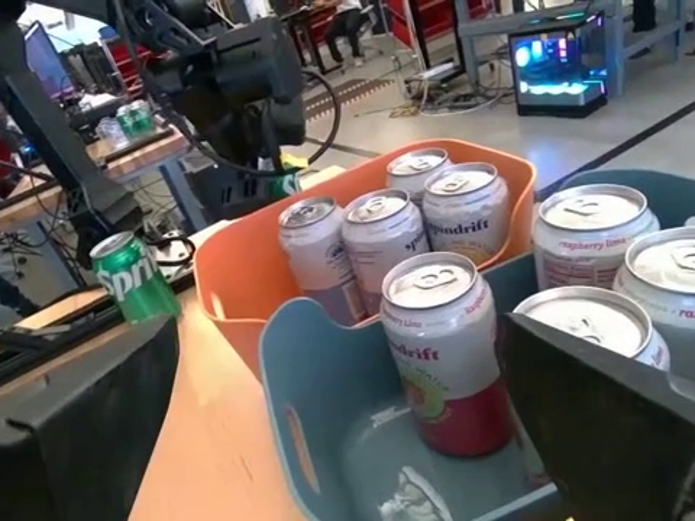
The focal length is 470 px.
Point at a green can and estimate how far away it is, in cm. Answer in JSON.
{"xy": [125, 267], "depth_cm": 53.0}
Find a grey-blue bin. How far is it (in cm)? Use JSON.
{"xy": [335, 397], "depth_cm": 32.6}
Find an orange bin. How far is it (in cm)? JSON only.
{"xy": [245, 281], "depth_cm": 46.8}
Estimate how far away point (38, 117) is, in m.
0.539
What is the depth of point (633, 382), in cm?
7.3
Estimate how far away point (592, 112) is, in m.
2.640
